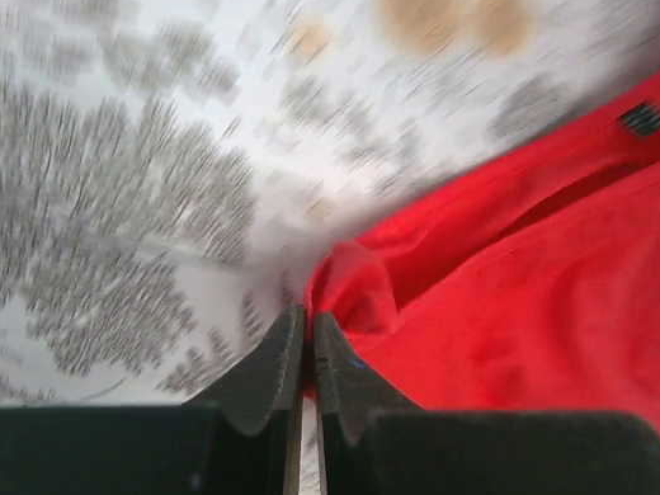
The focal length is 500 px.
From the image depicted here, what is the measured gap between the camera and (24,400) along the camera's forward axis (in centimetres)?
18.3

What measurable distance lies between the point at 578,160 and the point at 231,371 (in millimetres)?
188

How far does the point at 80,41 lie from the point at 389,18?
4.55 inches

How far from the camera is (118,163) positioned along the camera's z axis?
17.6cm

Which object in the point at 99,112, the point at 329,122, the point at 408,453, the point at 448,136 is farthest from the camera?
the point at 448,136

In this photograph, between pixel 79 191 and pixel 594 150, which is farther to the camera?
pixel 594 150

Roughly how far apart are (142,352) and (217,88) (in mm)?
107

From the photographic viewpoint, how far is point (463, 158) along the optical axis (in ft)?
0.761

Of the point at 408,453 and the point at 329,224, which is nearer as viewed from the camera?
the point at 408,453

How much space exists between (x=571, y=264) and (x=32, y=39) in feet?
0.731

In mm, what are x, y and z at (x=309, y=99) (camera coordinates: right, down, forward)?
(-8, -58, 197)

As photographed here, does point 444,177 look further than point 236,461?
Yes

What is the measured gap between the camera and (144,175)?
7.11 inches

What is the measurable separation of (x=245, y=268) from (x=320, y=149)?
5.8 cm

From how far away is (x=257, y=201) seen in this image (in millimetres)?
199

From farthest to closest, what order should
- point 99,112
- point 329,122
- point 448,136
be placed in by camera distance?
point 448,136
point 329,122
point 99,112

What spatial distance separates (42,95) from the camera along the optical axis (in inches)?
6.40

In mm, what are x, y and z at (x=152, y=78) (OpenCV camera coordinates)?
(-62, -60, 174)

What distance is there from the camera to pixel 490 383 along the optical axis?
21.7cm

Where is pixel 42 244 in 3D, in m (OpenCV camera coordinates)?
(-0.102, -0.001, 0.173)

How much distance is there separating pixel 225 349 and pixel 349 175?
0.297ft

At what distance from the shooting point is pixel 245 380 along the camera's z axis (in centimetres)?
9.0

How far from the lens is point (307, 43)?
7.57 inches
